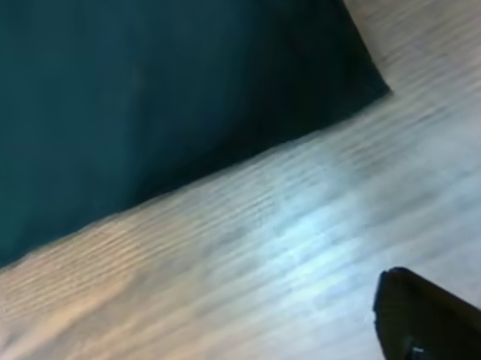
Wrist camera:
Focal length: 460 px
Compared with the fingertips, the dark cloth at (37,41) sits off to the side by 5.5 centimetres to the left.
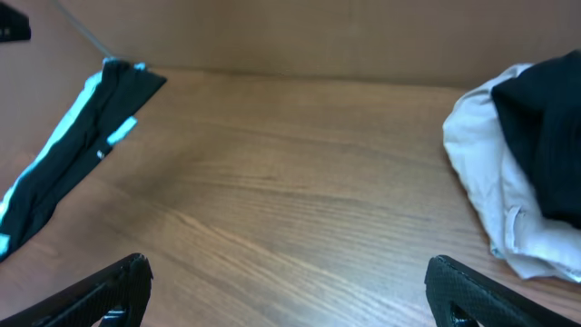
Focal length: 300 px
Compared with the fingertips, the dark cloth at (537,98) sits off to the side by 26.0 centimetres to the right.
